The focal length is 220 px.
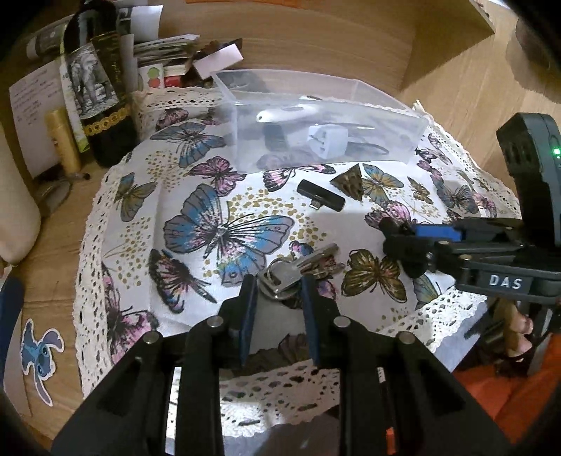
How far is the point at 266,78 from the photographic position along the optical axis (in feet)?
0.855

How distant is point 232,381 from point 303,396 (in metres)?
0.038

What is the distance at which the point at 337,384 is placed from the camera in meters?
0.094

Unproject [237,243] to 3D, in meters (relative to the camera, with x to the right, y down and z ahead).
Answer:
(-0.030, 0.012, 0.148)

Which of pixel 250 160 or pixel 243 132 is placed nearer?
pixel 243 132

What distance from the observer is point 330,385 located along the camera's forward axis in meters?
0.093

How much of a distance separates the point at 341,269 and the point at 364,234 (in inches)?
1.73

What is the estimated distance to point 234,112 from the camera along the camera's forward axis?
0.470ft

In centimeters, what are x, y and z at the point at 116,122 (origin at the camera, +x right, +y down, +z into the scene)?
(-18.4, -11.8, 16.9)

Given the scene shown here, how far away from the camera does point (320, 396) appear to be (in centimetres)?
8.9

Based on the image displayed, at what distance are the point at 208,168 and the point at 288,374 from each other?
18.0cm

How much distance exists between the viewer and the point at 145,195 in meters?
0.163

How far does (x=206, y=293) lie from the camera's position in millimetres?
121

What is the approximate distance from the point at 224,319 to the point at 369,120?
219 mm

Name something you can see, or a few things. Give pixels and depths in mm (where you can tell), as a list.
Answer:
- clear plastic box [386,105]
- butterfly cloth [210,196]: 170 mm

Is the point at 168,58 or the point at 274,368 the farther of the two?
the point at 168,58

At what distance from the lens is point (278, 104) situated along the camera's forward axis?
0.147m

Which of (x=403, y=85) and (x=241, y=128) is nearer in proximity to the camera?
(x=241, y=128)
